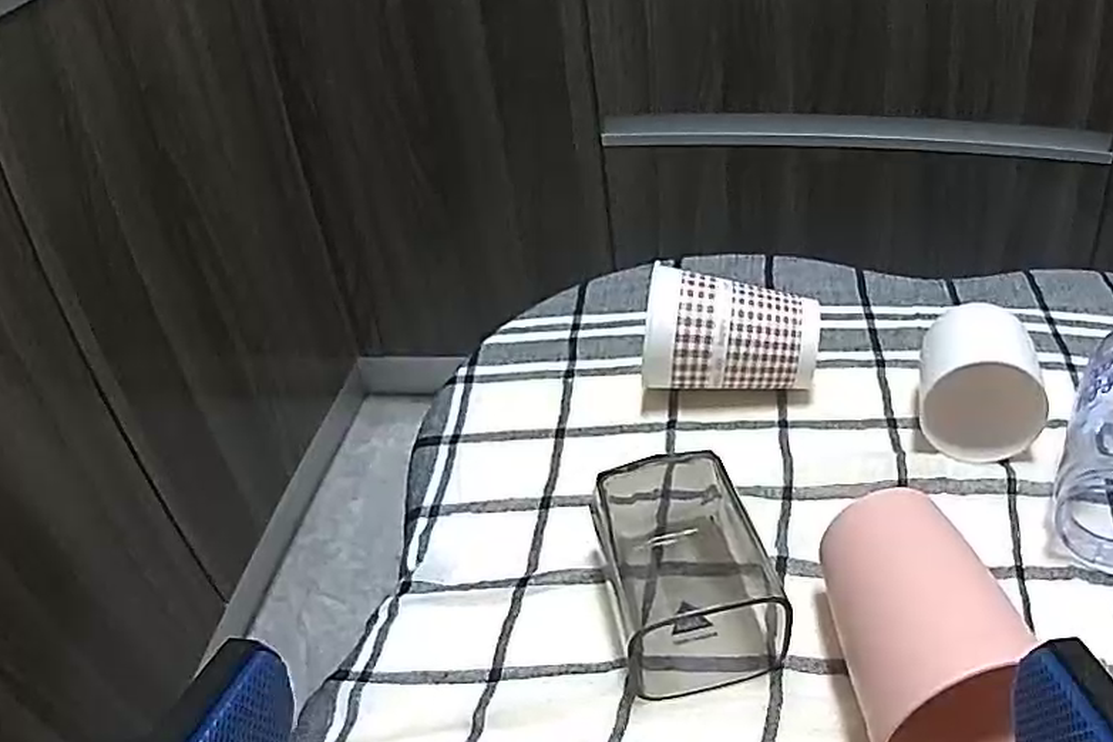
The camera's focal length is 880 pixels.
Operator: Ignore everything else; how wide is the smoky square cup at (692, 580)?
A) 0.038 m
B) 0.064 m
Robot: B)
Operator: Give me the direct distance from the smoky square cup at (692, 580) to the patterned paper cup at (730, 329).
A) 0.735 m
B) 0.082 m
C) 0.353 m
D) 0.170 m
Robot: D)
Operator: Find the true width of the patterned paper cup at (730, 329).
A) 0.037 m
B) 0.023 m
C) 0.095 m
D) 0.060 m
Robot: D)
Operator: From the image, estimate how long the patterned paper cup at (730, 329) really is.
A) 0.328 m
B) 0.216 m
C) 0.094 m
D) 0.143 m
Robot: C)
Operator: What's the overall length of the smoky square cup at (692, 580)?
A) 0.072 m
B) 0.104 m
C) 0.034 m
D) 0.049 m
Robot: B)
Operator: The white cup at (981, 385) from the pink cup at (917, 644), distance?
A) 0.491 m
B) 0.288 m
C) 0.169 m
D) 0.099 m
Robot: C)
